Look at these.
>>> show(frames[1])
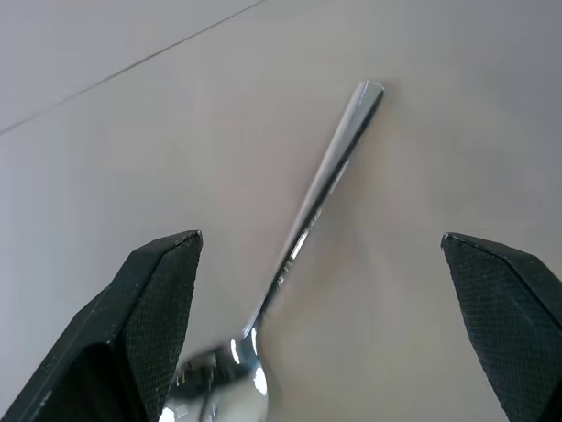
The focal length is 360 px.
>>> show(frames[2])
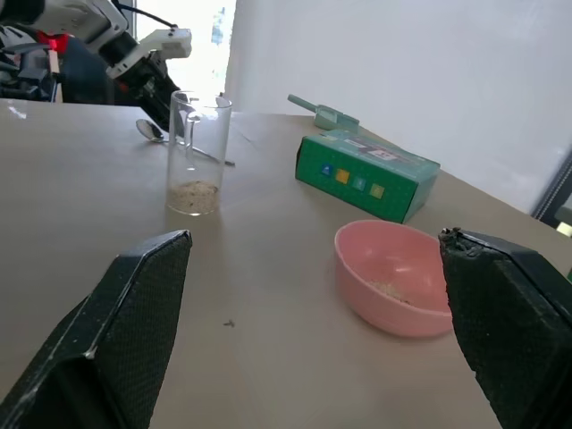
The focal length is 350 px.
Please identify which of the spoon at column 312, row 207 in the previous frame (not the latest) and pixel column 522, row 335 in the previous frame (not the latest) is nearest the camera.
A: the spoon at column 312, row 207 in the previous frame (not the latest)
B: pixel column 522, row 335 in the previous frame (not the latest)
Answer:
B
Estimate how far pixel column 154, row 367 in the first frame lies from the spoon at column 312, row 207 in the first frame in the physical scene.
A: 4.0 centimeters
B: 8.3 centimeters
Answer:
B
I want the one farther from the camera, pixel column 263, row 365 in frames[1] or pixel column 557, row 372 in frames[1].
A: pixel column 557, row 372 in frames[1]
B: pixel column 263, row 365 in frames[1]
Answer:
B
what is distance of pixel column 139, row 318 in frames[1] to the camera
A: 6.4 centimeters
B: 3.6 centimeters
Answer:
A
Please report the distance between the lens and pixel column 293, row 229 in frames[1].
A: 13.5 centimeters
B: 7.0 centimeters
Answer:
A
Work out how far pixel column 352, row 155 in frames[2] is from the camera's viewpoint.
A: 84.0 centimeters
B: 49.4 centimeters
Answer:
B
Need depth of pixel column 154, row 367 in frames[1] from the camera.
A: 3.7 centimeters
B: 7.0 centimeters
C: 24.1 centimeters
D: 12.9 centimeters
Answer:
B
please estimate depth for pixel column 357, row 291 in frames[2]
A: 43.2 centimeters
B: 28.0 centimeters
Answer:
B
